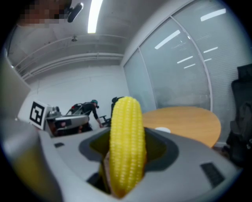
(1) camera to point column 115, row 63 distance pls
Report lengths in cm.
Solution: Looks like 232.8cm.
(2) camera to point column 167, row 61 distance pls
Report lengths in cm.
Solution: Looks like 81.9cm.
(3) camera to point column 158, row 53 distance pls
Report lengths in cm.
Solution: Looks like 91.5cm.
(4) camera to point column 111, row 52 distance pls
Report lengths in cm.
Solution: Looks like 211.4cm.
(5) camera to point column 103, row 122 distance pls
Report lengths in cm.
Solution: Looks like 166.9cm.
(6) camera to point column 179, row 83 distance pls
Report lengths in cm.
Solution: Looks like 75.0cm.
